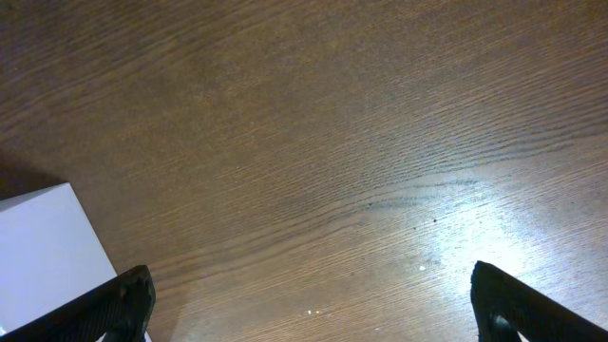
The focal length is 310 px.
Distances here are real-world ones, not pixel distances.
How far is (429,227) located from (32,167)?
1.057ft

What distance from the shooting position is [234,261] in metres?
0.264

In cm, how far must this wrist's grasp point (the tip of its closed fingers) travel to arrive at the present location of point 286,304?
20.1

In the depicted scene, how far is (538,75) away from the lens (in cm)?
22.2

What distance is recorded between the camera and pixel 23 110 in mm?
227

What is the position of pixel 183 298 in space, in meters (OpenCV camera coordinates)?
(-0.105, 0.115, 0.274)

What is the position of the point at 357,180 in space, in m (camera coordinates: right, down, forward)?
(0.044, 0.008, 0.244)

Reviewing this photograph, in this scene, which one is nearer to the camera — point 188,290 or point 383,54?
point 383,54

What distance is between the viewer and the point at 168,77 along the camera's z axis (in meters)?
0.221

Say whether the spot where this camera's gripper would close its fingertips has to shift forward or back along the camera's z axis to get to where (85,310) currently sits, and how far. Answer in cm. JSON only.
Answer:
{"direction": "back", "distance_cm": 2.7}

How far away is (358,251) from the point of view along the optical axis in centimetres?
26.1

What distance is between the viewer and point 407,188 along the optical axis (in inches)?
9.68

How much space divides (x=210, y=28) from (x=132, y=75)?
0.067 meters

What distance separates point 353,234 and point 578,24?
0.219m

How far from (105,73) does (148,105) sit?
1.43 inches

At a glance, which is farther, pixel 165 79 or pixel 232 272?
pixel 232 272

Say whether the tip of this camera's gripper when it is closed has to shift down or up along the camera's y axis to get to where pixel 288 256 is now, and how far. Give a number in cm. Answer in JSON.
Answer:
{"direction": "down", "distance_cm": 3.9}

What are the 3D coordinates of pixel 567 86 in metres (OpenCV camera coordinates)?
(0.196, -0.061, 0.224)

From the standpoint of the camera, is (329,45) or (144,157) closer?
(329,45)

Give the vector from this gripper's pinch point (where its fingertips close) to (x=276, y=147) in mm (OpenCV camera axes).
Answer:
(-18, -52, 142)

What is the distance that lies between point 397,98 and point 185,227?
0.196 meters

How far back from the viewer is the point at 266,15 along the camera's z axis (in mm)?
211

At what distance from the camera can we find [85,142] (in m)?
0.234

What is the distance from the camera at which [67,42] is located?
0.705 feet

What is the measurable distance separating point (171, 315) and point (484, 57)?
1.096 feet
